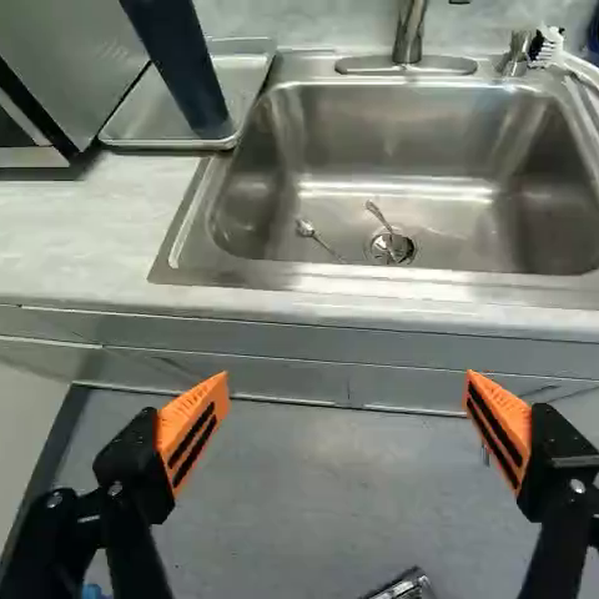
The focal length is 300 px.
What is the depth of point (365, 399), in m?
0.890
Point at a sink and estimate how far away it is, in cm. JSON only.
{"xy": [433, 144], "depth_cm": 62.3}
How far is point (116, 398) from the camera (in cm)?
118.9
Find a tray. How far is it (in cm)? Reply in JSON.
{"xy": [131, 121], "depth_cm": 51.0}
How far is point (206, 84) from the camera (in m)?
0.449
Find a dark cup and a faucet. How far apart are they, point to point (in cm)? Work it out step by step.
Dark cup: at (186, 64), depth ≈ 41.4 cm
Faucet: at (409, 33), depth ≈ 48.7 cm
Offset in the image plane ≈ 35.0 cm
Depth offset = 48.7 − 41.4 = 7.3 cm
Distance = √(offset in the image plane² + depth offset²) = √(35.0² + 7.3²) = 35.8 cm
